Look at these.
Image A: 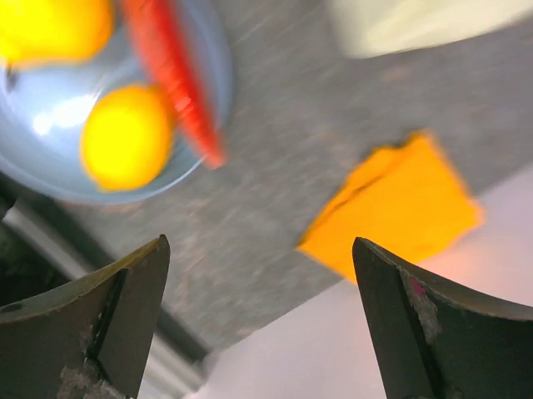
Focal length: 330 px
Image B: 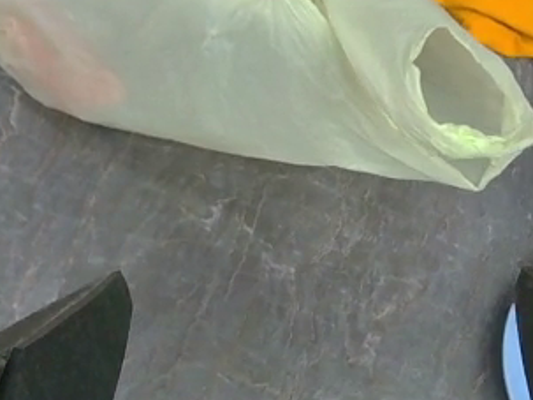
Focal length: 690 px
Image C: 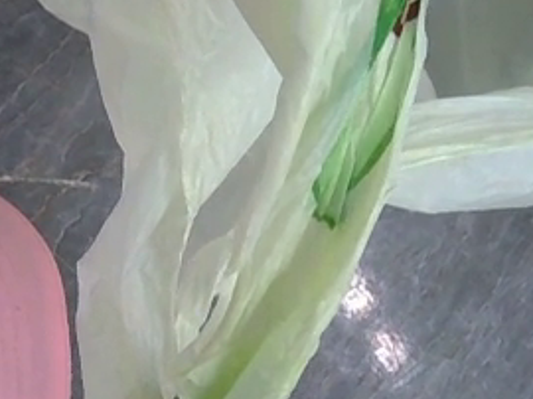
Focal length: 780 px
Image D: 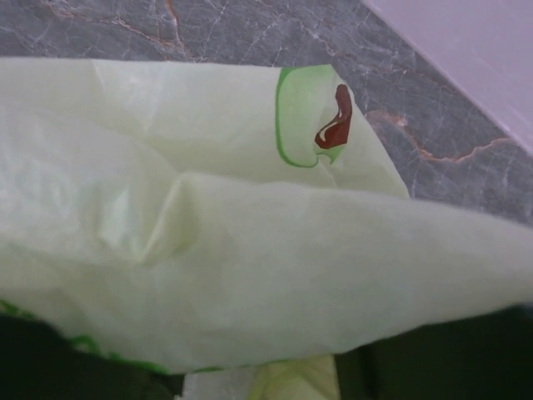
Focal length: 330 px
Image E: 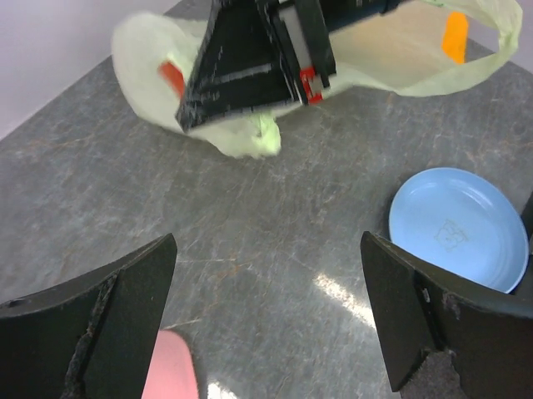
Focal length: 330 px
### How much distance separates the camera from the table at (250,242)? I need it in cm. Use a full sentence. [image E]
The table at (250,242) sits 46.2 cm from the camera.

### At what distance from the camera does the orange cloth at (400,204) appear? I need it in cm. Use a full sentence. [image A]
The z-distance from the camera to the orange cloth at (400,204) is 44.7 cm.

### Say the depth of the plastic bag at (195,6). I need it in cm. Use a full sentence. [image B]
Relative to the camera, the plastic bag at (195,6) sits at a depth of 42.1 cm.

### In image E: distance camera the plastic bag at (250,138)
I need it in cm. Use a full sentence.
Measured from the camera, the plastic bag at (250,138) is 21.6 cm away.

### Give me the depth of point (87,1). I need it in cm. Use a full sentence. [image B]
The camera is separated from point (87,1) by 46.2 cm.

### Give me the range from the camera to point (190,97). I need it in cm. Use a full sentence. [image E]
The camera sees point (190,97) at a depth of 19.6 cm.

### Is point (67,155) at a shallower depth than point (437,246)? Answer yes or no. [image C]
Yes

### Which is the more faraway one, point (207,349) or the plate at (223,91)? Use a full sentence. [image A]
Between point (207,349) and the plate at (223,91), the object deeper in the scene is point (207,349).

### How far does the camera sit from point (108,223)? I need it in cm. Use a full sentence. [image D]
Point (108,223) appears at a camera distance of 7.1 cm.

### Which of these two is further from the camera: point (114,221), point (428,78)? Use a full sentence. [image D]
Ranking point (114,221) and point (428,78) by depth, the farther comes out as point (428,78).

